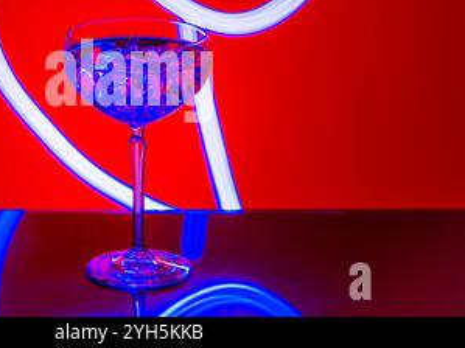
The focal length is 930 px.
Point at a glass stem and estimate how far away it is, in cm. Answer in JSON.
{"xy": [137, 185], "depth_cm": 62.1}
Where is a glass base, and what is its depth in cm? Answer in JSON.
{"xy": [139, 269], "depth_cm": 60.0}
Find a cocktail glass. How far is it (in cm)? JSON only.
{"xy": [137, 100], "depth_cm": 59.4}
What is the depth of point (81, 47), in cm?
61.0
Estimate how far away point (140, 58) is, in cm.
58.7
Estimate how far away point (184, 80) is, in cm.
60.9
